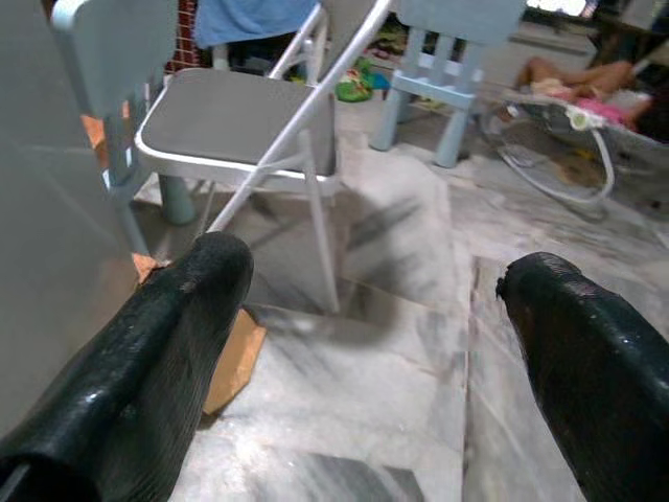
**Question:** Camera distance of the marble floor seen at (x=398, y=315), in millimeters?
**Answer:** About 1048 mm.

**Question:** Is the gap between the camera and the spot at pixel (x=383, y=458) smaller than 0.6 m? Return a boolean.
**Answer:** False

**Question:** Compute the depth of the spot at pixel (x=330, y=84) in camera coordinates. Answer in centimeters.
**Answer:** Its depth is about 61.6 cm.

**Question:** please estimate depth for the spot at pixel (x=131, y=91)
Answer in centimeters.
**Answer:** Approximately 78.1 cm.

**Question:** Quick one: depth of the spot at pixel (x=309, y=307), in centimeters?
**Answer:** Close to 103.0 cm.

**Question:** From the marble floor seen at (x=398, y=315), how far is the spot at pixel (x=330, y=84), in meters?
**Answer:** Best guess: 0.614 m.

